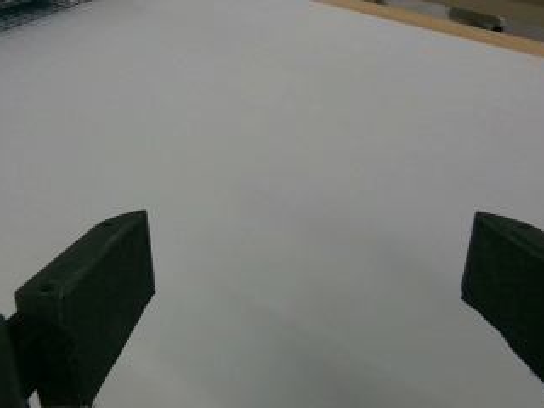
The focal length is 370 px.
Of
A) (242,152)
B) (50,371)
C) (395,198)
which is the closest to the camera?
(50,371)

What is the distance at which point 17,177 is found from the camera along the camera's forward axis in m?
0.212

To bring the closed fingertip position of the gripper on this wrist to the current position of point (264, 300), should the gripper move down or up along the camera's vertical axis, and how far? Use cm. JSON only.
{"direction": "down", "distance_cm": 3.6}

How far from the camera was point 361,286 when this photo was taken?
0.170 metres

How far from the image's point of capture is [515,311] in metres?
0.079

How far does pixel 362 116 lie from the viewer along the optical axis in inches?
10.40

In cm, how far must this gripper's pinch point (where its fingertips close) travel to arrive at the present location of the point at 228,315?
6.8

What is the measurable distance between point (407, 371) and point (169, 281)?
10.7 cm

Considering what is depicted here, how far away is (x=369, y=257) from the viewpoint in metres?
0.181

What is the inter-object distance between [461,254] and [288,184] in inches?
3.86

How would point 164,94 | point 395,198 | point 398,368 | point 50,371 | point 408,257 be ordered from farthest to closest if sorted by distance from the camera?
1. point 164,94
2. point 395,198
3. point 408,257
4. point 398,368
5. point 50,371

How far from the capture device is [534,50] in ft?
1.198

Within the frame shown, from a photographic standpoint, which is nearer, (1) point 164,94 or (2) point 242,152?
(2) point 242,152

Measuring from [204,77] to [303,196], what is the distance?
14.8 centimetres

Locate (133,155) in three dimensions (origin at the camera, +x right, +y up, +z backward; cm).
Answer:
(-8.5, 3.0, -22.8)

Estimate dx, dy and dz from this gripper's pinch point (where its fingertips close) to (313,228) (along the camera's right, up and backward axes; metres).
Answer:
(0.012, -0.006, -0.080)

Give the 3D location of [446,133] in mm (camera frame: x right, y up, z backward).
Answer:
(120, 49, -254)

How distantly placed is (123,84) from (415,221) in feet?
0.767

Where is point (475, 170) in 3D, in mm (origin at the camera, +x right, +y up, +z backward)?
(126, 21, -228)

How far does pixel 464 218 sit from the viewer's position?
0.658 feet

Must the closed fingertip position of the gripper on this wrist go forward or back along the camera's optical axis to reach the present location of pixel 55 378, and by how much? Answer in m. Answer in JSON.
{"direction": "back", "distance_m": 0.051}

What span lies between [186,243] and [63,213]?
0.229ft

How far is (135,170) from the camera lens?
219mm

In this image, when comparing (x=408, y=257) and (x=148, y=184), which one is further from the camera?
(x=148, y=184)

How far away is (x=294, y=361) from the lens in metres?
0.146

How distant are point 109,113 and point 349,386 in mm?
228

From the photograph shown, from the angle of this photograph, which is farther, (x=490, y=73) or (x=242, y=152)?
(x=490, y=73)
